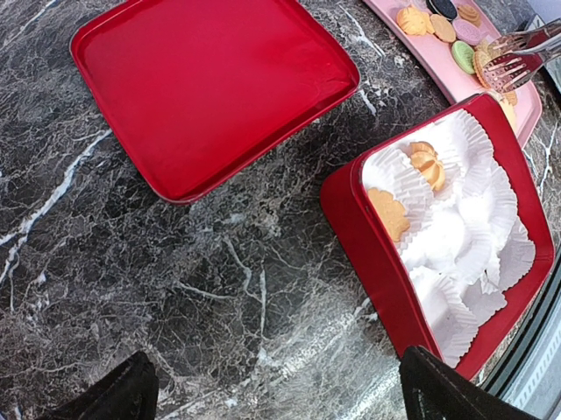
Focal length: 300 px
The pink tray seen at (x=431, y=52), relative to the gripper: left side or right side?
I'd say right.
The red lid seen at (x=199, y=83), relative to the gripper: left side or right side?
I'd say left.
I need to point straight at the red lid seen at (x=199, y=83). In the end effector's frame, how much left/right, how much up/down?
Move the gripper 5.9 cm left and 9.0 cm up.
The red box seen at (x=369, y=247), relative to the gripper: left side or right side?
I'd say right.
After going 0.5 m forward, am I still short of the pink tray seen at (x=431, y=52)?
nope
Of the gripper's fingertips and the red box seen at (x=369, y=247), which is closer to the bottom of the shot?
The gripper's fingertips are closer to the bottom edge than the red box seen at (x=369, y=247).
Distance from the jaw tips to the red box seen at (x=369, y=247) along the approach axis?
Roughly 9.2 cm.
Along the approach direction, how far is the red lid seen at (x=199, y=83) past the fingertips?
Approximately 16.6 cm.
